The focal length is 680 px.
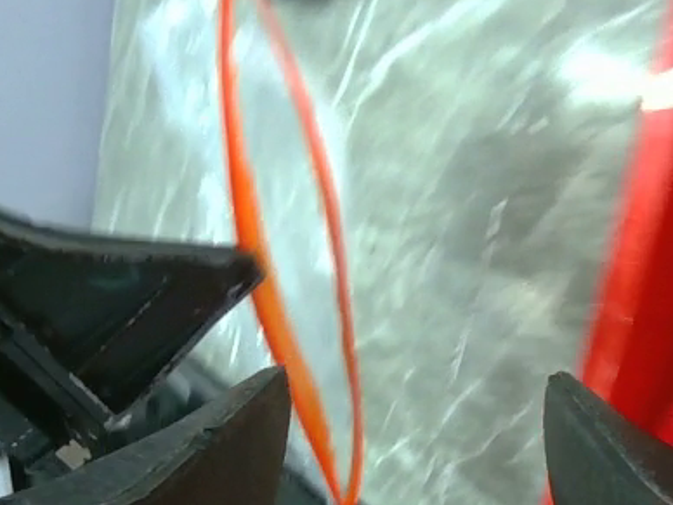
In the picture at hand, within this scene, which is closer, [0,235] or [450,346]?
[0,235]

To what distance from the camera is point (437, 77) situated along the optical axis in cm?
38.2

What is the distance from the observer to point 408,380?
0.40m

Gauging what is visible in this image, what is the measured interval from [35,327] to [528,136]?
0.23 meters

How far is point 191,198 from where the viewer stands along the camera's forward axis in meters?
0.60

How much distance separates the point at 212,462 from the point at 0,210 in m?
0.17

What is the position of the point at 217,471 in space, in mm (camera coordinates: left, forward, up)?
(18, 104, -33)

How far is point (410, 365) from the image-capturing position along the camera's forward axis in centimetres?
39.9

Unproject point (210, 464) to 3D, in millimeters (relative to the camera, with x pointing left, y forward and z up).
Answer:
(18, 101, -31)

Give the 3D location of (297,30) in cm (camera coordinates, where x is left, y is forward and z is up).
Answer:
(2.5, 48.2, 15.0)

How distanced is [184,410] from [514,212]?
1.157 feet

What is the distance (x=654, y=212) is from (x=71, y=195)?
2.219ft

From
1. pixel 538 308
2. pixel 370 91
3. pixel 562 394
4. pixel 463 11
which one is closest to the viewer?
pixel 562 394

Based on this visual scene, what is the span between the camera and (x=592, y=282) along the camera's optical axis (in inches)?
12.07

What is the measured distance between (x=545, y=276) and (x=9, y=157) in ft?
1.92

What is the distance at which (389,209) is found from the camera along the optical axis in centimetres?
41.2

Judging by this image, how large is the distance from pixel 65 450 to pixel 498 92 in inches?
10.04

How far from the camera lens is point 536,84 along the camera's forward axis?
332 millimetres

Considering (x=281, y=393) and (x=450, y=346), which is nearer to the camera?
(x=281, y=393)

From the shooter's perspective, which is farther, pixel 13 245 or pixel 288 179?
pixel 288 179

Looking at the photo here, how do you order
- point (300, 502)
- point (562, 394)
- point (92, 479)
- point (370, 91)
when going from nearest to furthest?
1. point (92, 479)
2. point (562, 394)
3. point (370, 91)
4. point (300, 502)

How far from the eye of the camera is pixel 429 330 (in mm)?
387

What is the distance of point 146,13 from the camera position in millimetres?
655
